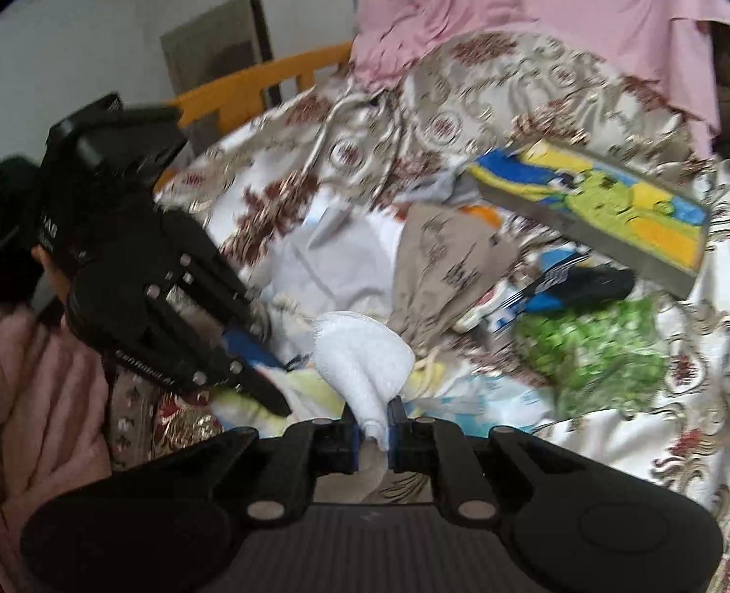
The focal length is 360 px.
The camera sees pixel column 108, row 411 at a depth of 262 mm.
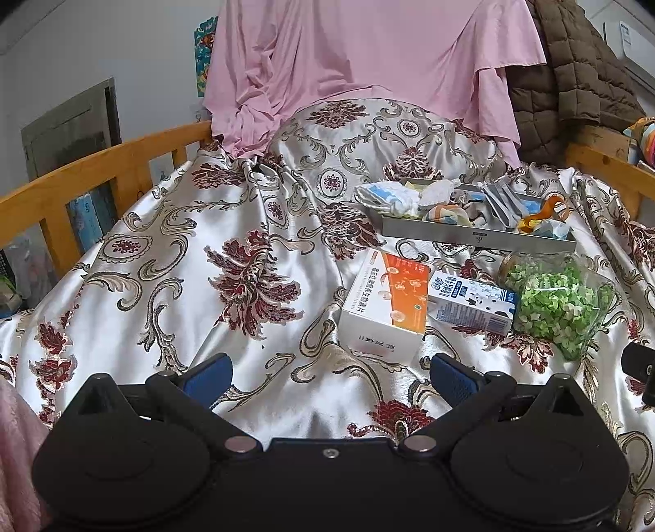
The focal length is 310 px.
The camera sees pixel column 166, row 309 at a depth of 251 mm.
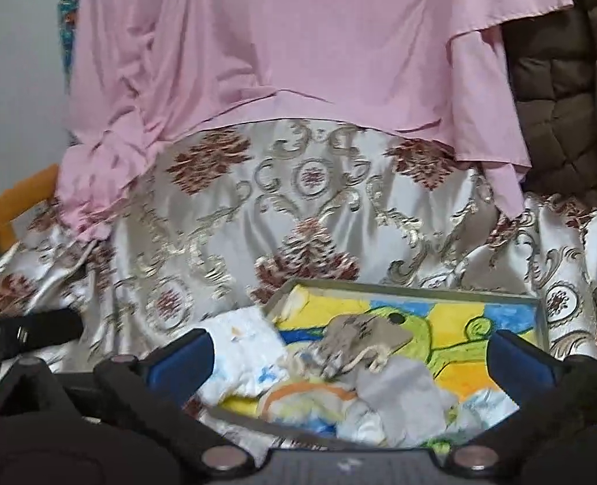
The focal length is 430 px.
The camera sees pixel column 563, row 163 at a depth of 619 mm.
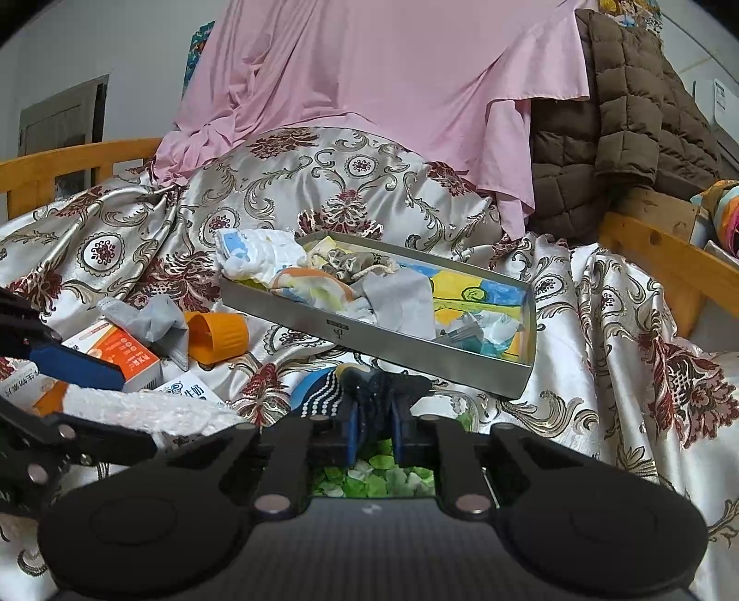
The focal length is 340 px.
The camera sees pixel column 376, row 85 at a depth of 851 mm.
